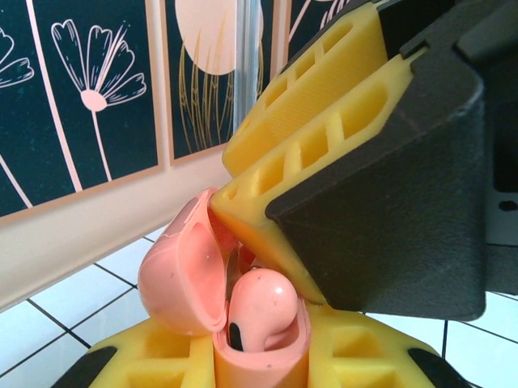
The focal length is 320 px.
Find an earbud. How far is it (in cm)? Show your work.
Pixel: (259, 304)
Edge pixels: (263, 268), (263, 351)
Apparent span = 351 - 268 = 83 px
Actual span ≈ 1.8 cm
Depth = focal length · actual span / apparent span = 320 · 1.8 / 83 = 6.9 cm
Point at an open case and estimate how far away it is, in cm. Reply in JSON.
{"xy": [182, 275], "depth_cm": 6.7}
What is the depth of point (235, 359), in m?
0.069
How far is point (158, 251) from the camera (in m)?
0.070
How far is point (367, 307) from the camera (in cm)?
7.6
